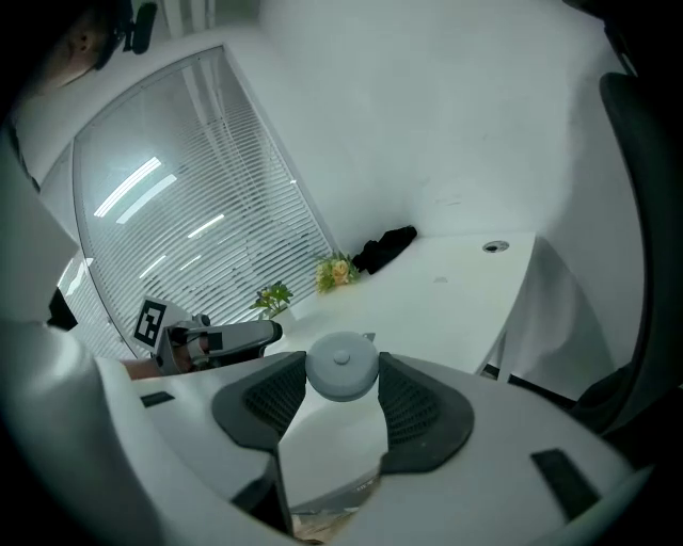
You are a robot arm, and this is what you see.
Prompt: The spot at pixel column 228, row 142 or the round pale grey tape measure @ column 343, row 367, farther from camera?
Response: the spot at pixel column 228, row 142

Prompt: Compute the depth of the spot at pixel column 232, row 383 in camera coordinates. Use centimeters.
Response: around 5.8 centimeters

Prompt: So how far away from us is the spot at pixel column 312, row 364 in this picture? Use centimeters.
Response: around 10.0 centimeters

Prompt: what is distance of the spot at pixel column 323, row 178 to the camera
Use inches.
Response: around 24.7 inches

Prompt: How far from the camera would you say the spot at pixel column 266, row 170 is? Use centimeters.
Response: around 57.8 centimeters

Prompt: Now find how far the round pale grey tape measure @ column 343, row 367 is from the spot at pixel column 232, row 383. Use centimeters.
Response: around 6.6 centimeters

